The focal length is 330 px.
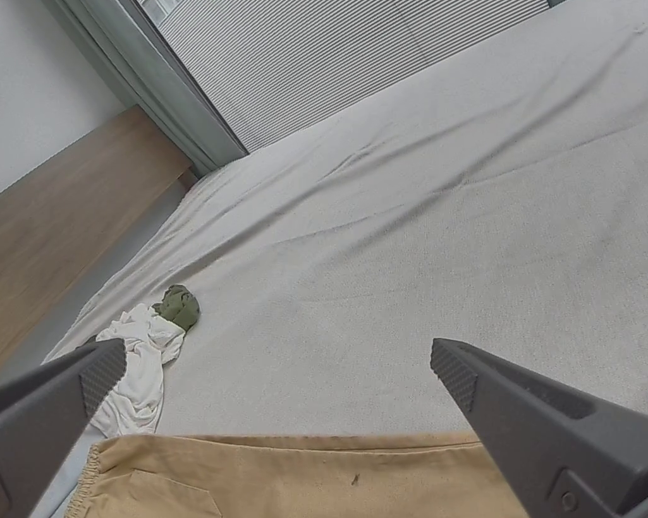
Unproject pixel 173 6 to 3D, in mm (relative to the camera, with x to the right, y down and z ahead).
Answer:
(-605, -1018, 990)

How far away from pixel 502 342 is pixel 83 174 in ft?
4.306

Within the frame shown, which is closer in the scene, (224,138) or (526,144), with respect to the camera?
(526,144)

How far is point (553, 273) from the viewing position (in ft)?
0.898

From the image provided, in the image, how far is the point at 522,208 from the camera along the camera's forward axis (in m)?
0.340

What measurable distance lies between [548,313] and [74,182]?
4.343 feet

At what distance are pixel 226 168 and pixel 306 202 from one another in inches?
32.19

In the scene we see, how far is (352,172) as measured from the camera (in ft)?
2.067

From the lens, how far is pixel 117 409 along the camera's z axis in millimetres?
420

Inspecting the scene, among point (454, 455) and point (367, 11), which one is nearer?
point (454, 455)

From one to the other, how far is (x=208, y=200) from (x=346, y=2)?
849 mm

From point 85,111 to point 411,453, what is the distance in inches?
60.56

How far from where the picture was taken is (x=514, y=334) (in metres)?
0.262

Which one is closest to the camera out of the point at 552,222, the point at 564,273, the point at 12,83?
the point at 564,273

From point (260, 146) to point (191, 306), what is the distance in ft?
3.304

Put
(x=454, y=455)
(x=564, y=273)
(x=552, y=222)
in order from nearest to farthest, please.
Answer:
(x=454, y=455)
(x=564, y=273)
(x=552, y=222)

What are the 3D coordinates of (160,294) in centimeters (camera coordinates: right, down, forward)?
(-36.8, 9.4, 70.7)

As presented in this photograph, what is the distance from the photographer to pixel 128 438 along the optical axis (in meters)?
0.325

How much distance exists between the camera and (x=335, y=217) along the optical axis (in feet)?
1.804

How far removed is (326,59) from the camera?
1057 millimetres

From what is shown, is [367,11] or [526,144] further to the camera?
[367,11]

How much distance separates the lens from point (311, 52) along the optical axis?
1047 mm

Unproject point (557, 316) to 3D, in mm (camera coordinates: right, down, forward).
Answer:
(190, 55, 248)
